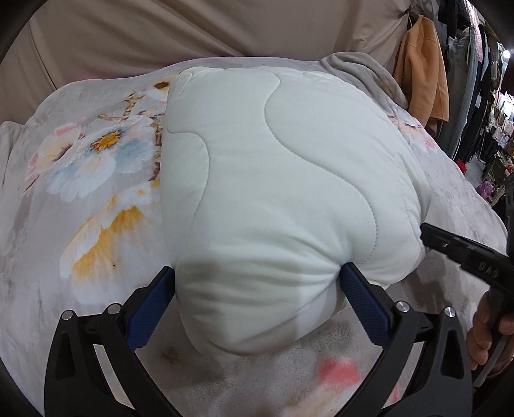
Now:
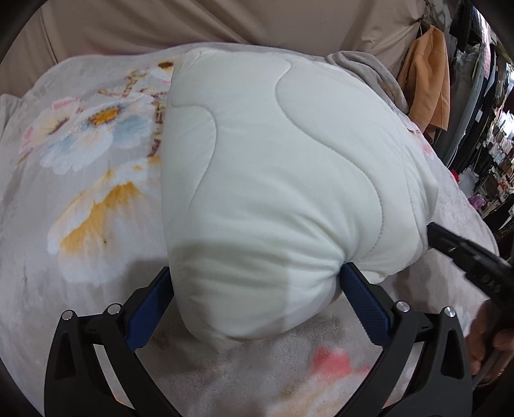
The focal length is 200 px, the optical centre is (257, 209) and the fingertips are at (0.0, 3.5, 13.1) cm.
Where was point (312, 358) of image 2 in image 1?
[318, 369]
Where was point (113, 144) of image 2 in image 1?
[116, 170]
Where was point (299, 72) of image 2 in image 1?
[288, 89]
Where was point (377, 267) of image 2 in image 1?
[380, 277]
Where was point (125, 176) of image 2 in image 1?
[129, 201]
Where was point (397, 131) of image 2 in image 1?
[390, 138]
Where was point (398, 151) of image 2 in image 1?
[390, 160]
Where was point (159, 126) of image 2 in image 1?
[159, 148]
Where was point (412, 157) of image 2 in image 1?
[405, 164]
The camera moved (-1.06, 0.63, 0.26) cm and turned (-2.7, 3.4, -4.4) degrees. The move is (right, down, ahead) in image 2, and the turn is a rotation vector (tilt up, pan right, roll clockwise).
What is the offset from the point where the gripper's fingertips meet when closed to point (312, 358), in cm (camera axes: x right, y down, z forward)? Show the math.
Match in image 1: (318, 369)
Lens distortion: large, but it mostly cancels out here
With the camera's turn undone = (318, 369) rotated by (2.7, -3.4, 4.4) degrees = (292, 356)
Shift in x = 292 − 312 = -20 px
Pixels from centre = 292 − 257 = 35 px
Depth = (focal length × move right − pixels from centre × move ahead) ÷ shift = (200 × (-1.06) − 35 × 0.26) ÷ (-20) = (-212 − 9.1) ÷ (-20) = -221.1 ÷ (-20) = 11.1 cm
Right of the camera ≈ 4.1 cm
Down from the camera ≈ 11.0 cm
Offset = (right, down, depth) − fingertips = (4.1, 11.0, 11.1) − (0.0, 3.5, 13.1) = (4.1, 7.5, -2.0) cm
Between the fingers? no
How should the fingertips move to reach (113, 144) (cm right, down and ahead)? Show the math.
Match in image 1: (116, 170)
Lens distortion: too large to triangulate
Depth ≈ 19.8 cm
Right of the camera ≈ -18.6 cm
Down from the camera ≈ -8.3 cm
Offset = (right, down, depth) − fingertips = (-18.6, -8.3, 19.8) − (0.0, 3.5, 13.1) = (-18.6, -11.8, 6.7) cm
Between the fingers? no
